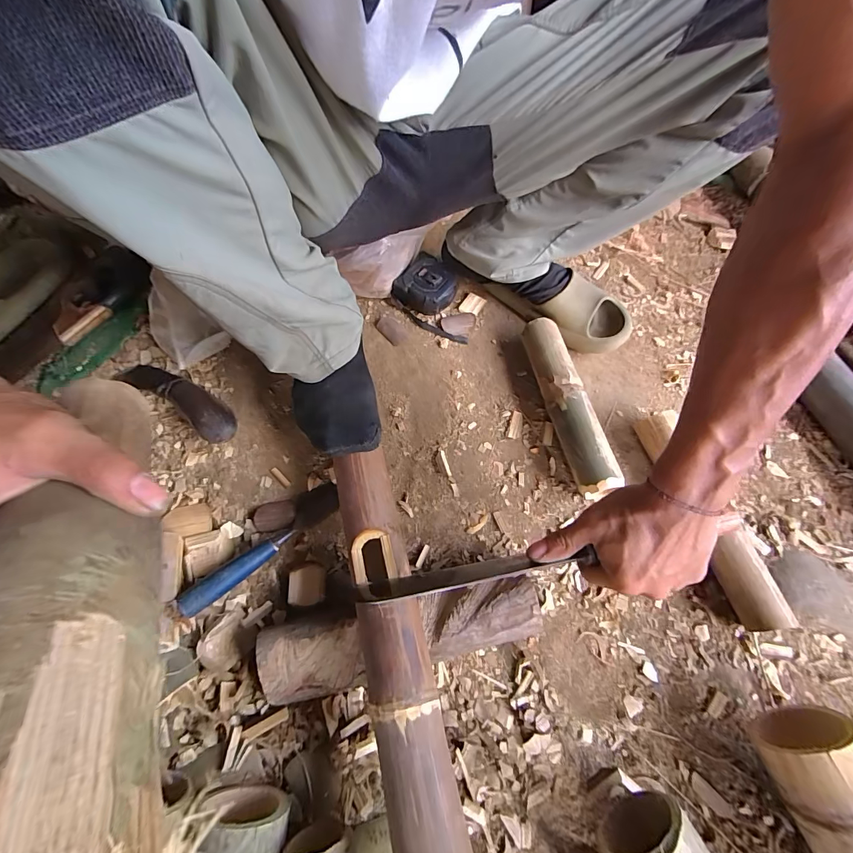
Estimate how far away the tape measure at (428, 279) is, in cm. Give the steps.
Edges: (442, 261), (402, 306)
True size ≈ 9.0 cm
Size in pixels = √((442 − 402)² + (306 − 261)²) = 60 px
Focal length ≈ 390 px
Distance = focal length × true size ÷ size in pixels = 390 × 9.0 ÷ 60 = 58.5 cm
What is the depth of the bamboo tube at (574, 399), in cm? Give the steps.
Edges: (530, 321), (606, 493)
True size ≈ 24.4 cm
Size in pixels = √((606 − 530)² + (493 − 321)²) = 188 px
Distance = focal length × true size ÷ size in pixels = 390 × 24.4 ÷ 188 = 50.6 cm
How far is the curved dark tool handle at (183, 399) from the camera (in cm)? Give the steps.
Edges: (135, 366), (234, 435)
True size ≈ 15.7 cm
Size in pixels = √((234 − 135)² + (435 − 366)²) = 121 px
Distance = focal length × true size ÷ size in pixels = 390 × 15.7 ÷ 121 = 50.6 cm
